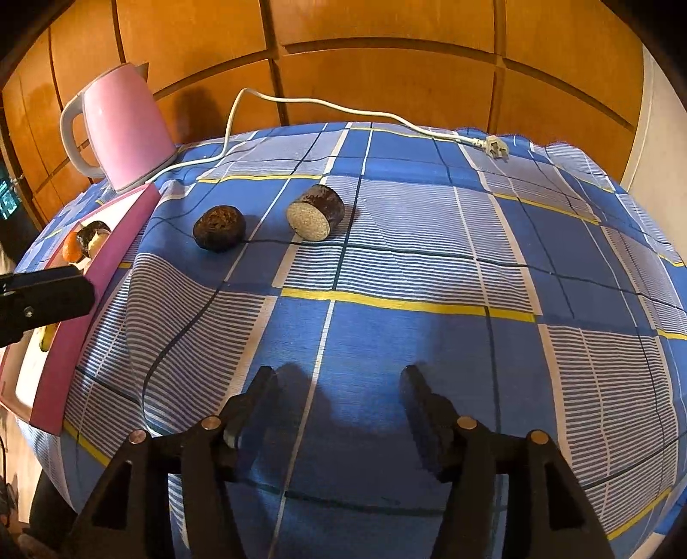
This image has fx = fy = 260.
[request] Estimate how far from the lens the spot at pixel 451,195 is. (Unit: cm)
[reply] 22.1 cm, roughly.
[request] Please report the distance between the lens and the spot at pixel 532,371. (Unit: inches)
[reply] Looks like 4.4 in.
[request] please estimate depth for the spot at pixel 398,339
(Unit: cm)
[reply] 13.4 cm.
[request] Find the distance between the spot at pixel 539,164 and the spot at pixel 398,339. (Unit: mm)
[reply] Best guess: 394 mm.
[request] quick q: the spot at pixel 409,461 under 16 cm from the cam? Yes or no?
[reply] Yes
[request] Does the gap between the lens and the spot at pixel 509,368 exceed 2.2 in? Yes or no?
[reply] Yes
